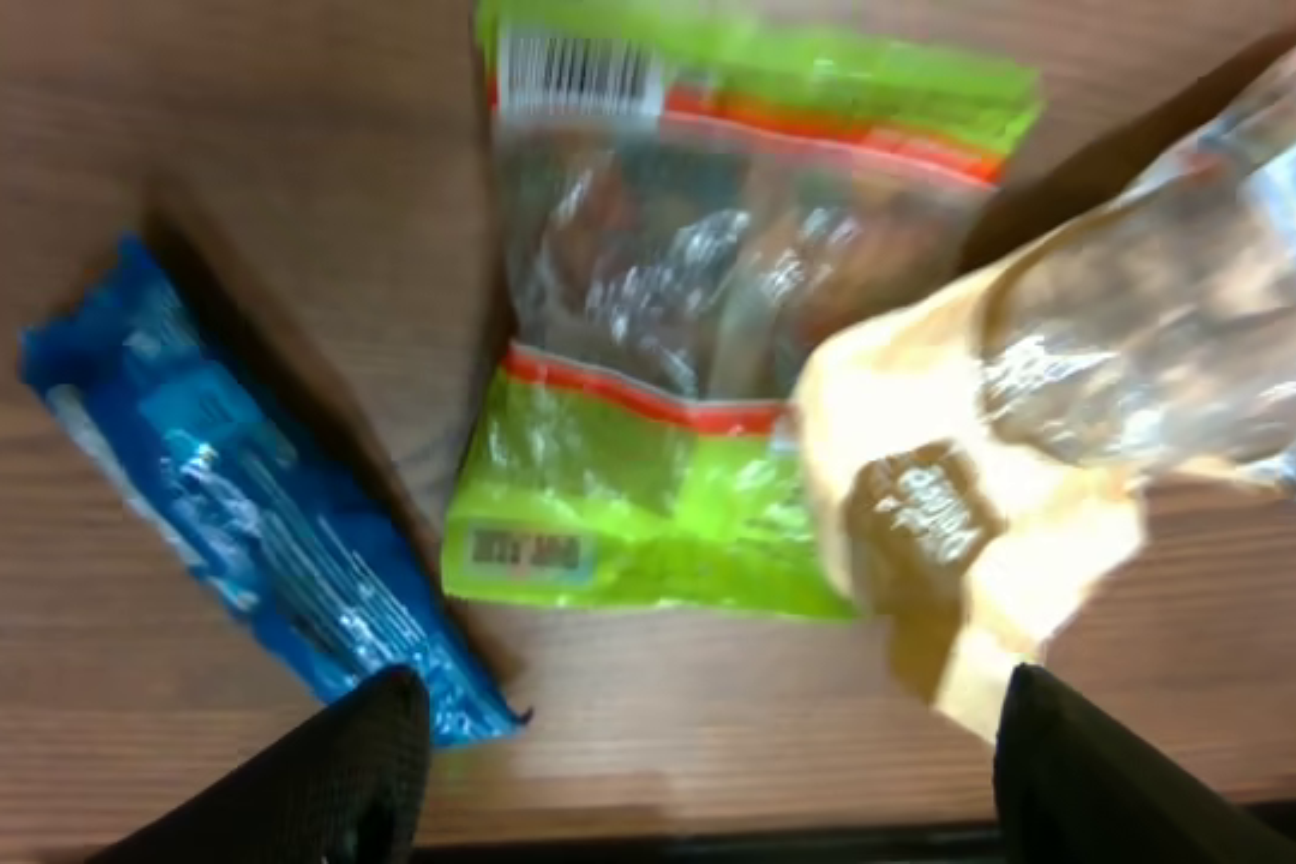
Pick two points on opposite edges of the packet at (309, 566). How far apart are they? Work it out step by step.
Physical size ≈ 17.3 cm
Endpoints: (76, 309), (469, 743)
Apparent size = √((469 − 76)² + (743 − 309)²) = 585 px
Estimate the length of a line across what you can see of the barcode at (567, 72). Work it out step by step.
Physical size ≈ 3.6 cm
Endpoints: (500, 70), (660, 75)
Apparent size = √((660 − 500)² + (75 − 70)²) = 160 px
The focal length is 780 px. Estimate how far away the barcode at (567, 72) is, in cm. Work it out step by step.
Depth = focal length × physical size / apparent size = 780 × 3.6 / 160 = 17.6 cm
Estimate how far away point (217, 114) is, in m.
0.188
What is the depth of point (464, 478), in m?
0.224
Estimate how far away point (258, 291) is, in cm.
21.0
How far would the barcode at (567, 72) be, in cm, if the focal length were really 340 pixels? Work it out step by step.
Depth = focal length × physical size / apparent size = 340 × 3.6 / 160 = 7.7 cm
